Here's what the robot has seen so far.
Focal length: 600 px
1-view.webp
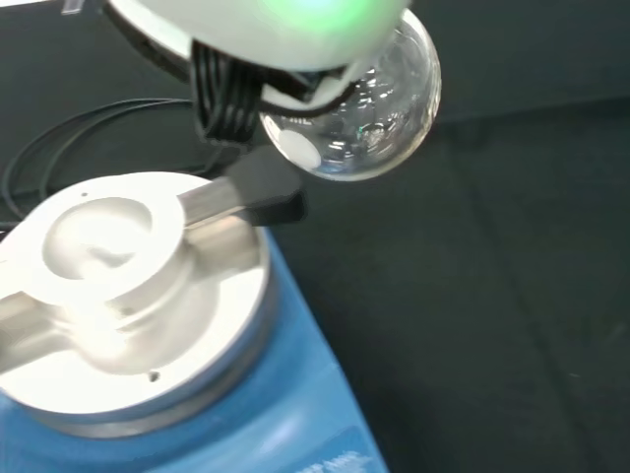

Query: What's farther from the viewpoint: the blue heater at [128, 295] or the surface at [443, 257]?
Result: surface at [443, 257]
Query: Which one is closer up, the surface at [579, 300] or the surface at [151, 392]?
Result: surface at [151, 392]
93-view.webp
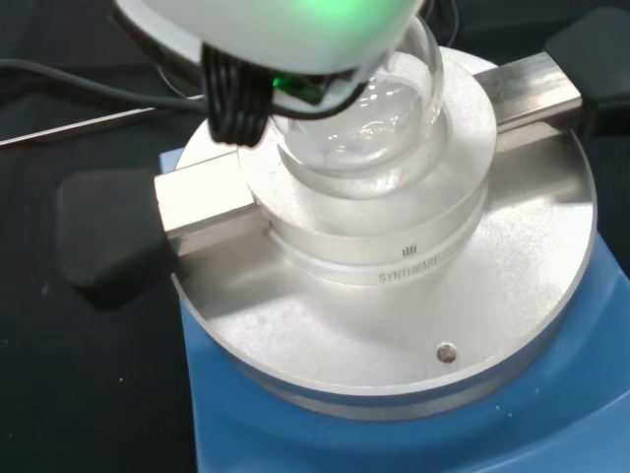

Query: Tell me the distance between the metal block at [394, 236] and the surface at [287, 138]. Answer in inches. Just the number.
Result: 1.6
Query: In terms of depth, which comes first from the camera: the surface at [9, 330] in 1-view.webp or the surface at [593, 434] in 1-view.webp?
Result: surface at [9, 330] in 1-view.webp
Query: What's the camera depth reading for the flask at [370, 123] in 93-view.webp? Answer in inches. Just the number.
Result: 6.0
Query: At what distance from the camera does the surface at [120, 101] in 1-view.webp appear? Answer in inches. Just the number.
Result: 21.4
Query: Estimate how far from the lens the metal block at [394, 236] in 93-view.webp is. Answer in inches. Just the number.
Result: 6.5
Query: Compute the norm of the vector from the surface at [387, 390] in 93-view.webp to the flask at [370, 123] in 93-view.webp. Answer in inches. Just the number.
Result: 2.8
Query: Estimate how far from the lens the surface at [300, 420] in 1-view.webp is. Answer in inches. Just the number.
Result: 10.5
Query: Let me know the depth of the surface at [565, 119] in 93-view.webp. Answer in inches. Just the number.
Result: 7.5
